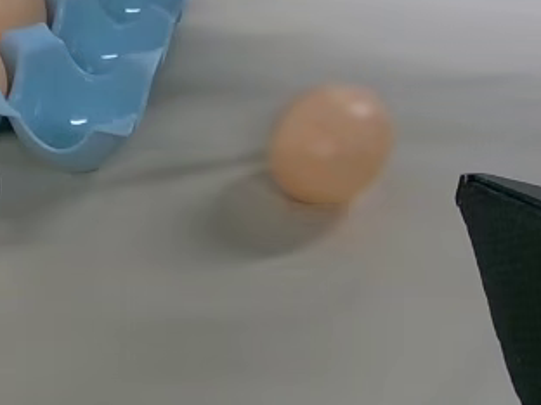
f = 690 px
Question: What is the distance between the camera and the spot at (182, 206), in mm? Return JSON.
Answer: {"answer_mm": 240}

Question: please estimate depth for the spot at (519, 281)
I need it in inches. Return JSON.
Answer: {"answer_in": 3.6}

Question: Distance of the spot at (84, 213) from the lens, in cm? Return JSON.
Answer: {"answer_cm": 23.2}

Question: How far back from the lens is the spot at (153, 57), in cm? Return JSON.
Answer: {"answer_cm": 24.9}

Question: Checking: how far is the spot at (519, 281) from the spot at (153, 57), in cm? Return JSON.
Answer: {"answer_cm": 18.5}

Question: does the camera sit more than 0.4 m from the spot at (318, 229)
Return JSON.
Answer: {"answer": false}

